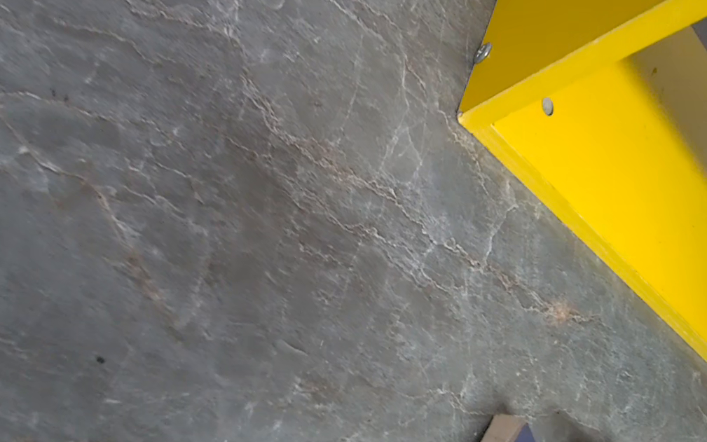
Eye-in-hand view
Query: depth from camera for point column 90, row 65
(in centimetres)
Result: 15.5 centimetres
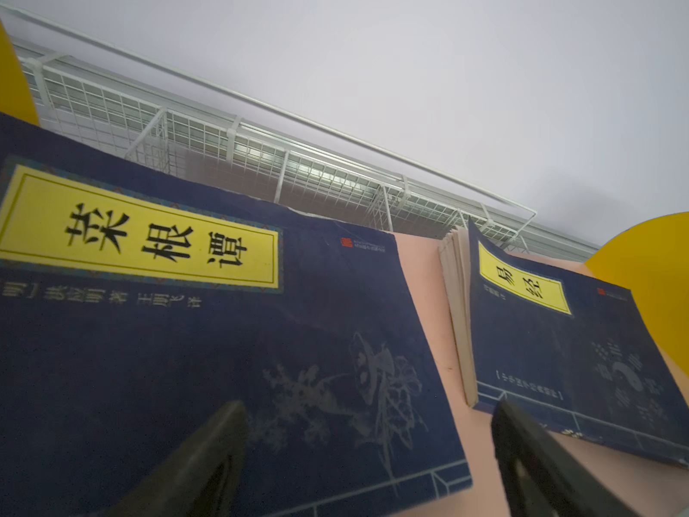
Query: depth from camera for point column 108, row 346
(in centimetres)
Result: 10.2 centimetres
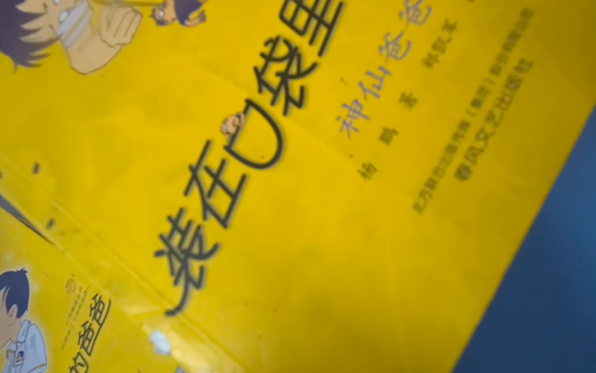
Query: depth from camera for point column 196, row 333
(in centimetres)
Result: 8.1 centimetres
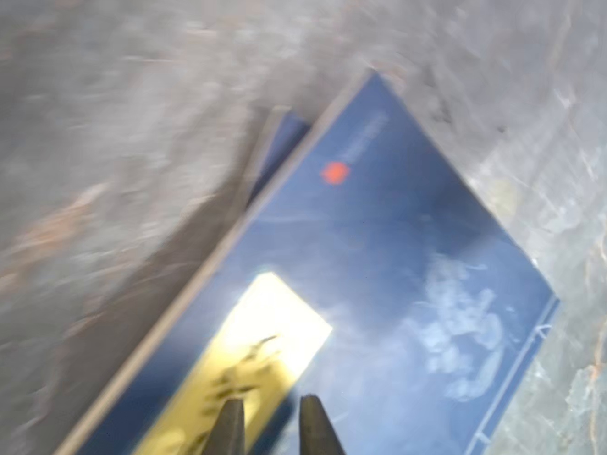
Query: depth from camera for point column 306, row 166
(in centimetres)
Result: 10.6 centimetres
